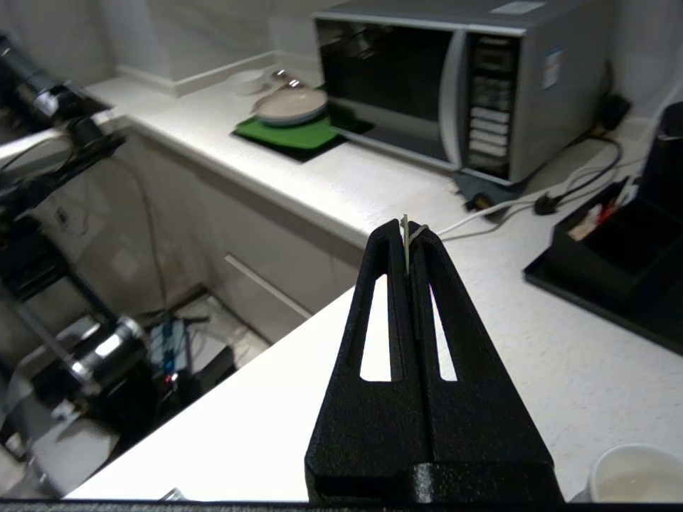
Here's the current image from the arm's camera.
The point at (151, 294) is how far from the point at (176, 449)? Give it in centimetres. Leave out the unit. 151.1
Seen from the camera, which is farther off, the point at (295, 151) or the point at (151, 294)? point at (151, 294)
In the actual world, the point at (673, 163) is how far from the point at (126, 318)? Give it in centimetres. Leave out the unit. 127.7
Please give distance of the point at (659, 155) from the point at (55, 373). Give it in centimetres. Leave out the unit. 167.9
What's the z-distance of the point at (673, 163) from the camera? Give it in centimetres. Leave out the unit. 60.1
Distance of the point at (126, 318) from the lens? Give it in centimetres. Leave out the unit. 129.1
I need to know which of the point at (659, 155) and the point at (176, 449) is farther from the camera. point at (659, 155)
Could you estimate how far the point at (55, 373) is from the camera? Give it in centimetres. Leave out the unit. 149.3
